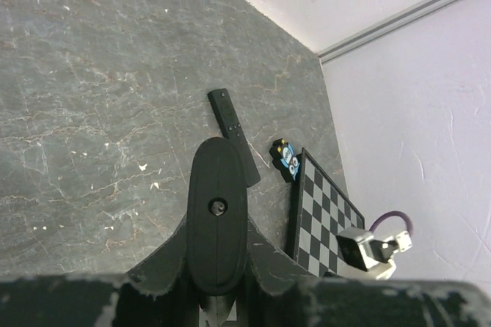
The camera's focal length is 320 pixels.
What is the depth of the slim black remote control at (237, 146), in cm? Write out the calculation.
True size ~ 14.9 cm
Endpoints: (216, 90), (253, 185)
Size in the image = sqrt((253 - 216)**2 + (185 - 90)**2) = 102 px
Distance from the camera = focal length * true size / size in the image = 320 * 14.9 / 102 = 46.7 cm
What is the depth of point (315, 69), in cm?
81.2
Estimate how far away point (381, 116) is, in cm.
78.7
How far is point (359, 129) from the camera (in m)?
0.818
